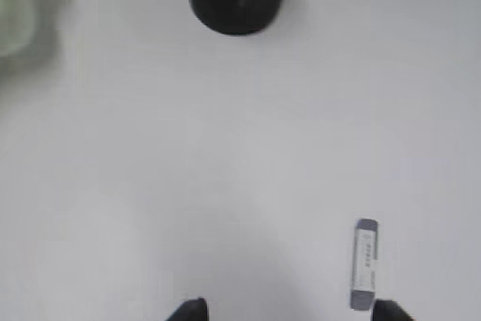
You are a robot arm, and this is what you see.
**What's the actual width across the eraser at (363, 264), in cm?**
1.7 centimeters, roughly.

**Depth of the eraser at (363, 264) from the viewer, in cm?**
I'd estimate 31.7 centimeters.

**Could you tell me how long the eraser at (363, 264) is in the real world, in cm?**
My estimate is 6.4 centimeters.

